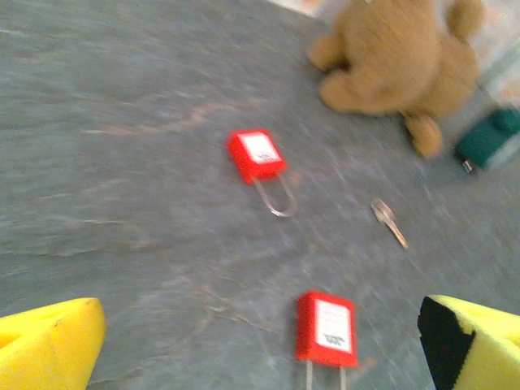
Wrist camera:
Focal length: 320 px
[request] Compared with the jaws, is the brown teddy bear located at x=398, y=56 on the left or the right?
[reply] right
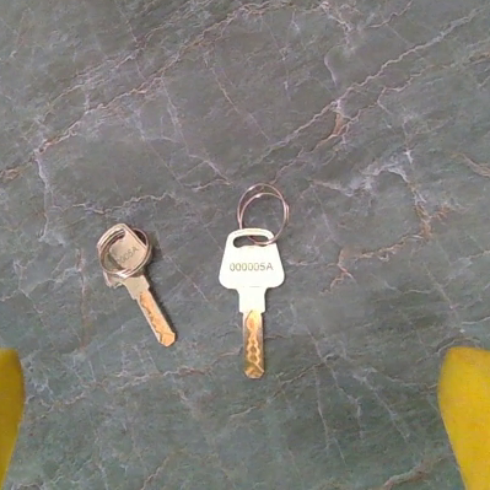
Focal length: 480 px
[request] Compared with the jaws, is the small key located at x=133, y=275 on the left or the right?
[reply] left
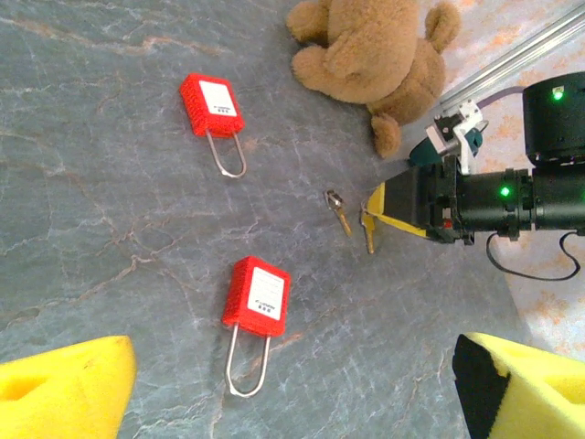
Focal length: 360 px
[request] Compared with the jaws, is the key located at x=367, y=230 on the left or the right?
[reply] right
